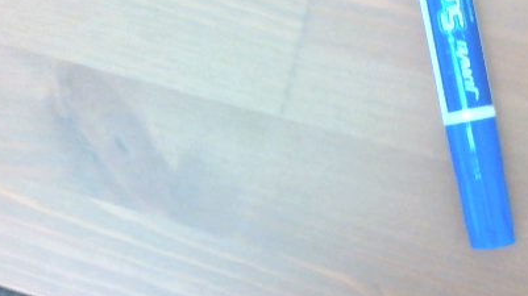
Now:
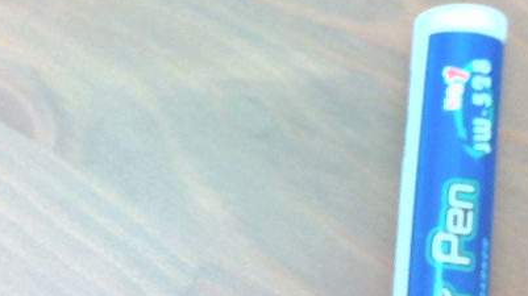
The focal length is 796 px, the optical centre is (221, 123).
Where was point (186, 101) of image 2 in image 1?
out of view
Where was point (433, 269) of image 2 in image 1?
out of view
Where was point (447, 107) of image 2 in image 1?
out of view
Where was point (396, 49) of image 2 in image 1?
out of view
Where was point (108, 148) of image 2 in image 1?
out of view
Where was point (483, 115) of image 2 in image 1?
out of view
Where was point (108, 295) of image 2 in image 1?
[265, 30]
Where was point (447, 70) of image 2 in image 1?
out of view
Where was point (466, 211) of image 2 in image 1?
out of view
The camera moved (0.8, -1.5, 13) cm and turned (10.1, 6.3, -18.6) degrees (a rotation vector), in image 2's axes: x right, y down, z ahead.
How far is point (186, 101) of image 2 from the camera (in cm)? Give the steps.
In image 1: out of view, so can't triangulate
Depth by eye ≈ 16.3 cm
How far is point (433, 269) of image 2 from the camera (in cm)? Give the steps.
In image 1: out of view, so can't triangulate
Depth by eye ≈ 13.9 cm
